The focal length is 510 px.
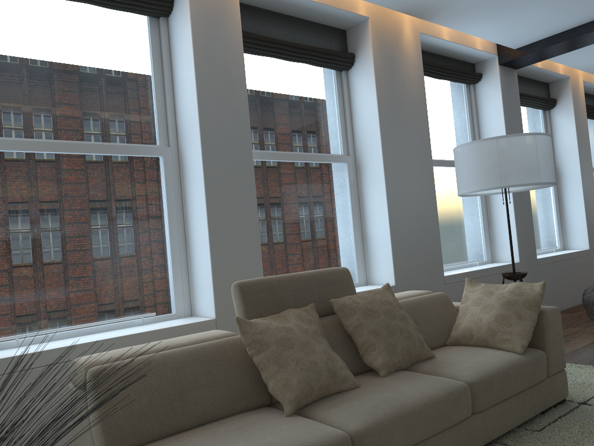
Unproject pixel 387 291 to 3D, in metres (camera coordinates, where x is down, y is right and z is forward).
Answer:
(0.40, 0.53, 3.03)

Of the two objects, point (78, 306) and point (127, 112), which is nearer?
point (78, 306)

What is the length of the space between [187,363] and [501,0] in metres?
3.96

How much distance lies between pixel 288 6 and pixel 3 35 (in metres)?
2.08

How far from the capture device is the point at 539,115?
7.08 metres

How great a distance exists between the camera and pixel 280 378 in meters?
2.24

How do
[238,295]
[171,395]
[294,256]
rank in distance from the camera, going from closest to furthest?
1. [171,395]
2. [238,295]
3. [294,256]

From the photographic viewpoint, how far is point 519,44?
548cm

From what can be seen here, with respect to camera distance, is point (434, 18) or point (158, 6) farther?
point (434, 18)

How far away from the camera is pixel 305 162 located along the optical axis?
431 centimetres

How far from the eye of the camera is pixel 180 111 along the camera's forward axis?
3.53 metres

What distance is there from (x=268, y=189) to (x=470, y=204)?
2.77 m

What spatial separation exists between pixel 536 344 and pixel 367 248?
6.05 ft

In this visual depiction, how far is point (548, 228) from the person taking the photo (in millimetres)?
6874

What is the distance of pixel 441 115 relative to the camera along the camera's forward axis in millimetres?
5639

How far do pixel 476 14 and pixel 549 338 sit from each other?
9.87ft

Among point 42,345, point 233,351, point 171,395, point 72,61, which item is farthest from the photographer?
point 72,61

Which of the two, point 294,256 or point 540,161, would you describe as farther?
point 294,256

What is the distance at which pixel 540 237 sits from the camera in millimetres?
6725

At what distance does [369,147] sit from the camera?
14.9 feet

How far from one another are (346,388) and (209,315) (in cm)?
125

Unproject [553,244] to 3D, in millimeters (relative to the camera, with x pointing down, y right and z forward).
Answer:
(293, 3456, 6926)

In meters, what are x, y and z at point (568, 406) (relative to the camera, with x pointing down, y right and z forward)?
(1.06, 1.58, 2.99)
